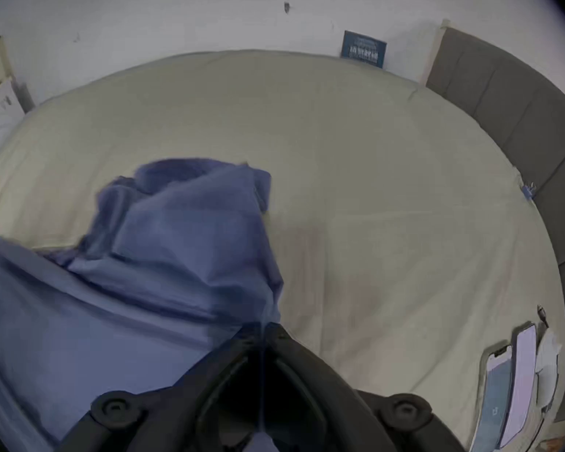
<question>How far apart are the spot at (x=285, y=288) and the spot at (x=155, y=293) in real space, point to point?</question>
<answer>About 9.0 cm.</answer>
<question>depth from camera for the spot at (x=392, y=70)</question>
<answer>Approximately 63.9 cm.</answer>
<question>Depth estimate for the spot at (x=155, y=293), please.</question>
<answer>The camera is 11.9 cm from the spot at (x=155, y=293).</answer>
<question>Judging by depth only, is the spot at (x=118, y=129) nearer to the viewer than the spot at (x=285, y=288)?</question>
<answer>No</answer>
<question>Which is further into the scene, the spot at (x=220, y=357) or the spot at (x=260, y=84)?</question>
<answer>That would be the spot at (x=260, y=84).</answer>
